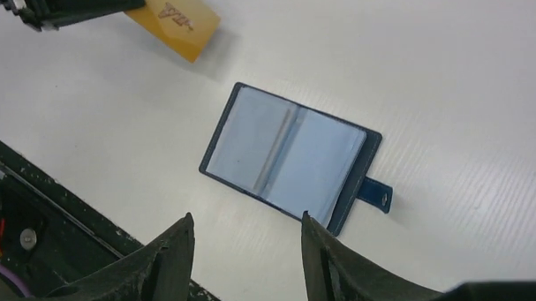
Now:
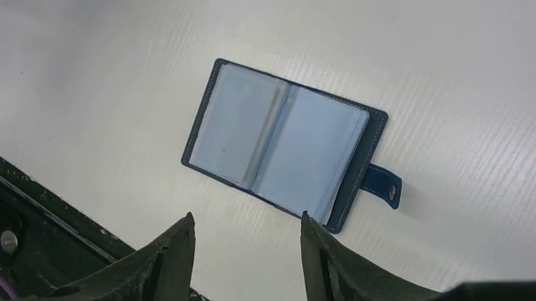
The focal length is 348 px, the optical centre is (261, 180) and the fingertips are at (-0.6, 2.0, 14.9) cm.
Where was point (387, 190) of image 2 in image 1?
[380, 198]
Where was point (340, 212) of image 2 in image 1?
[339, 217]
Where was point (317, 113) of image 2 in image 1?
[322, 131]
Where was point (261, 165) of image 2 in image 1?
[271, 175]
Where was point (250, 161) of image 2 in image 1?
[261, 171]
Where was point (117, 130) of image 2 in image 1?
[142, 140]
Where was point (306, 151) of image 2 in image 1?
[311, 164]
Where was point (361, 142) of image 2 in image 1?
[358, 158]
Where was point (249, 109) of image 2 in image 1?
[262, 126]
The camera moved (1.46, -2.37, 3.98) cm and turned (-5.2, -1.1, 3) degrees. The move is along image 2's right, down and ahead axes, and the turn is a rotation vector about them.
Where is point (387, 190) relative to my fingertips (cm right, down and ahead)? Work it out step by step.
In image 1: (380, 198)
Lens distortion: small
Without the rotation = (380, 198) rotated by (5.2, 1.1, -3) degrees = (387, 160)
Parallax in y = 160 - 190 = -30 px
Pixels from centre = 160 - 180 = -20 px
Depth = (focal length × move down - pixels from centre × move ahead) / parallax = (348 × (-2.37) - (-20) × 3.98) / (-30) = (-824.76 - (-79.6)) / (-30) = -745.16 / (-30) = 24.8 cm
Right of the camera = (x - centre x) × depth / focal length = (387 - 261) × 24.8 / 348 = 9.0 cm
Down from the camera = (y - centre y) × depth / focal length = (190 - 180) × 24.8 / 348 = 0.7 cm
From the fingertips = (right, down, depth) - fingertips = (9.0, 0.7, 24.8) - (-0.6, 2.0, 14.9) = (9.6, -1.3, 9.9) cm
Between the fingers? no
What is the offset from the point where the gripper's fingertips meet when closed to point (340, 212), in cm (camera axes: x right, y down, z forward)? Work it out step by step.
In image 1: (339, 217)
Lens distortion: small
Without the rotation = (339, 217) rotated by (5.2, 1.1, -3) degrees = (347, 181)
Parallax in y = 181 - 212 = -31 px
Pixels from centre = 181 - 180 = 1 px
Depth = (focal length × move down - pixels from centre × move ahead) / parallax = (348 × (-2.37) - 1 × 3.98) / (-31) = (-824.76 - 3.98) / (-31) = -828.74 / (-31) = 26.7 cm
Right of the camera = (x - centre x) × depth / focal length = (340 - 261) × 26.7 / 348 = 6.1 cm
Down from the camera = (y - centre y) × depth / focal length = (212 - 180) × 26.7 / 348 = 2.5 cm
From the fingertips = (right, down, depth) - fingertips = (6.1, 2.5, 26.7) - (-0.6, 2.0, 14.9) = (6.7, 0.5, 11.8) cm
Between the fingers? no
